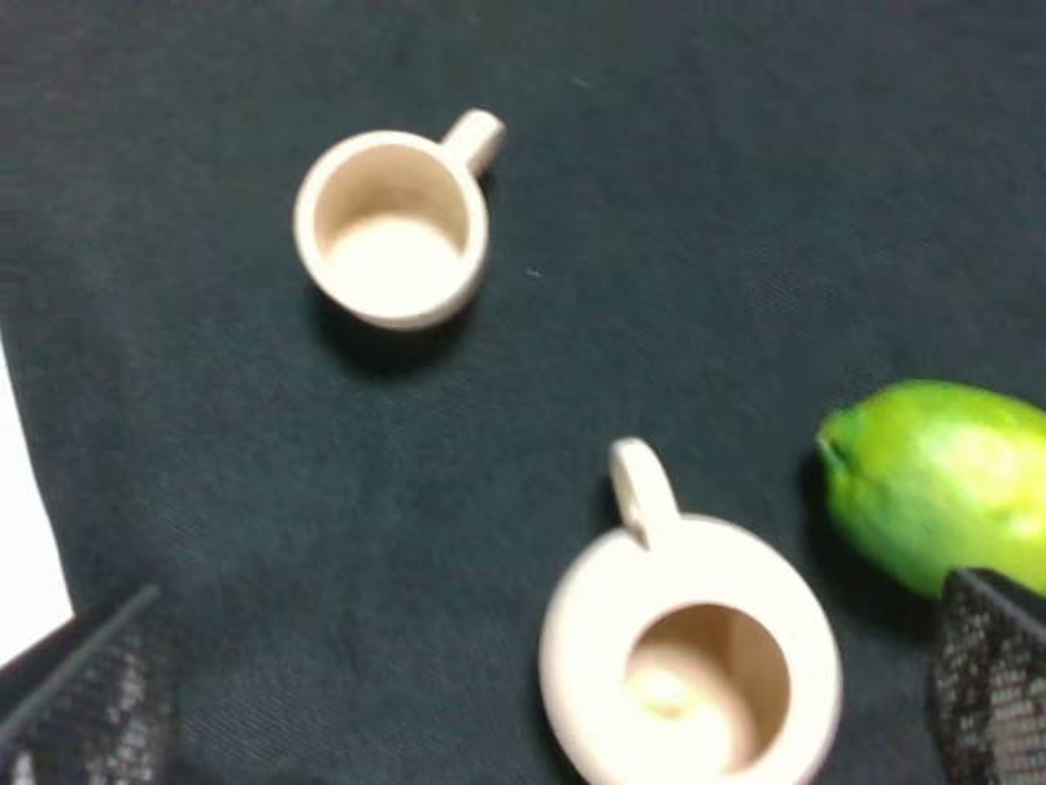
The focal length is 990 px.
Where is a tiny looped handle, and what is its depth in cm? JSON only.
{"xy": [644, 494], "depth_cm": 28.4}
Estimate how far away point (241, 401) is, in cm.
32.9
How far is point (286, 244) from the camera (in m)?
0.33
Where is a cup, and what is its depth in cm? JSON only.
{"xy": [389, 208], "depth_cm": 32.3}
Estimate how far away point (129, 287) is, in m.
0.33
